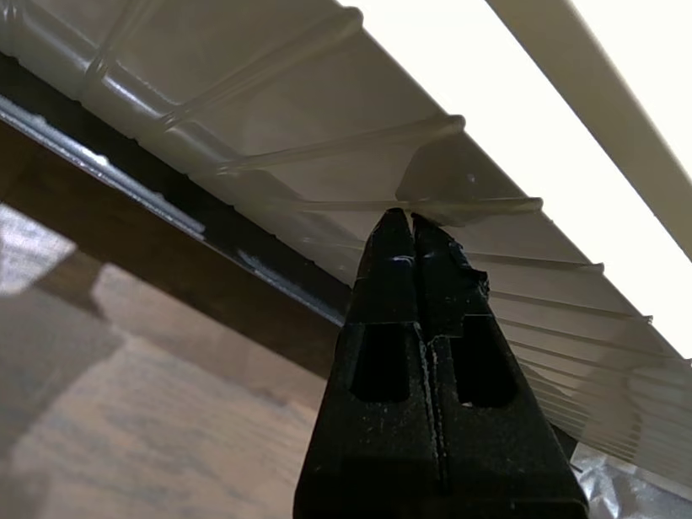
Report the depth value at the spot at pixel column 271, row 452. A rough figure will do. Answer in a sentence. The distance between the lens and the spot at pixel column 271, row 452 is 54 cm.
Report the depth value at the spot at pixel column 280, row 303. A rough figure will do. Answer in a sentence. The distance between the lens and the spot at pixel column 280, row 303 is 52 cm.
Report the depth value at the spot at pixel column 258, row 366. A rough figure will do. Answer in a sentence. The distance between the lens and the spot at pixel column 258, row 366 is 52 cm.
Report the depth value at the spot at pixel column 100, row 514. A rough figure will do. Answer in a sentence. The distance between the lens and the spot at pixel column 100, row 514 is 46 cm.
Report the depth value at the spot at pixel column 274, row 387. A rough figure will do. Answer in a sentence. The distance between the lens and the spot at pixel column 274, row 387 is 53 cm.
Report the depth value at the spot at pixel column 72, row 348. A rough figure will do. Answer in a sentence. The distance between the lens and the spot at pixel column 72, row 348 is 44 cm.
